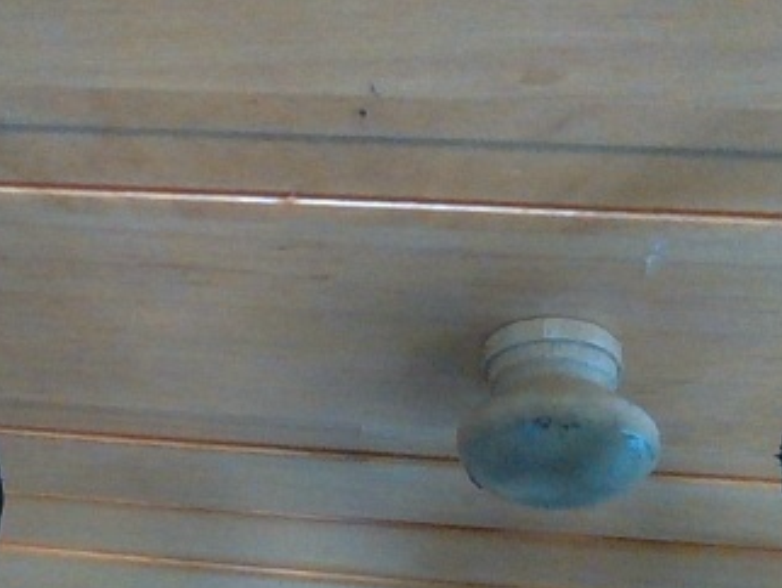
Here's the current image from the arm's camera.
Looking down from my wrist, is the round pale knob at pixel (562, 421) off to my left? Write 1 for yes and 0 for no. 0
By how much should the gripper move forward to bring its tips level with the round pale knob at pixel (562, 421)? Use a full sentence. Depth-wise, along the approach, the round pale knob at pixel (562, 421) lies in front of the fingers by 0.017 m.
